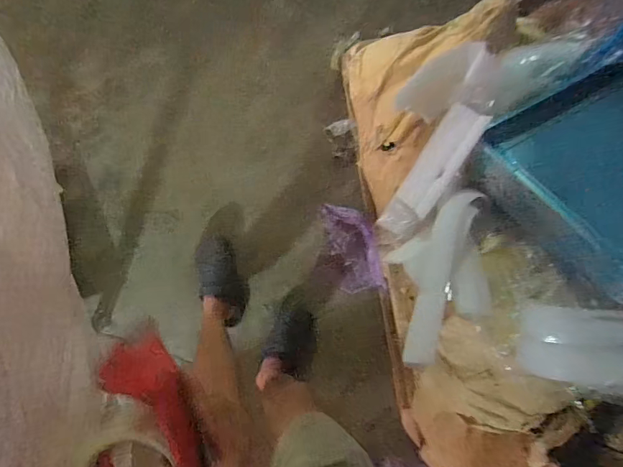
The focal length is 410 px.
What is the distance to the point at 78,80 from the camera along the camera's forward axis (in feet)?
3.489

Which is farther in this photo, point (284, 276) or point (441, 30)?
point (284, 276)

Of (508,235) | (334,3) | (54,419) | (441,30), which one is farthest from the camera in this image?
(334,3)

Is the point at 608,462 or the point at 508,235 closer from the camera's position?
the point at 508,235

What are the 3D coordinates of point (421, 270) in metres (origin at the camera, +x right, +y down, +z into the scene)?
(0.205, 0.070, 0.791)

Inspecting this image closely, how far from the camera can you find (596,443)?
2.996 feet

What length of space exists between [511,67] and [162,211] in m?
0.921

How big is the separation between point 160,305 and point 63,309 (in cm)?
82.6

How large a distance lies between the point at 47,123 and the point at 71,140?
0.071 m

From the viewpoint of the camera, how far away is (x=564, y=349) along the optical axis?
798 mm

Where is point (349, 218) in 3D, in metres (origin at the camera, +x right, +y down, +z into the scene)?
(0.109, -0.045, 1.210)

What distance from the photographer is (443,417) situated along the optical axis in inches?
42.00

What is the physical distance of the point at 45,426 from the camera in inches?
11.60

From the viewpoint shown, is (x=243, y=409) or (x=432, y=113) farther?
(x=243, y=409)

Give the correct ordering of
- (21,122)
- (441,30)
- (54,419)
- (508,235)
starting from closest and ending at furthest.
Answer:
(54,419) → (21,122) → (508,235) → (441,30)

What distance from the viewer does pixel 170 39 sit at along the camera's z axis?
3.645ft

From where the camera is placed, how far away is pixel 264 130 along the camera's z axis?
121.8 centimetres

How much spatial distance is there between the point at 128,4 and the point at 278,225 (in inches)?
28.39

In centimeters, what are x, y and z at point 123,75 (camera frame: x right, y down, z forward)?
(-51.5, -43.1, 109.5)

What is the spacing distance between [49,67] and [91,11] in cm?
18.3

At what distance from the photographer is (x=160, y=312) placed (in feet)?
3.805

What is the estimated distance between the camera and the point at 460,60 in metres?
0.812

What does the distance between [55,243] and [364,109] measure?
2.501 feet
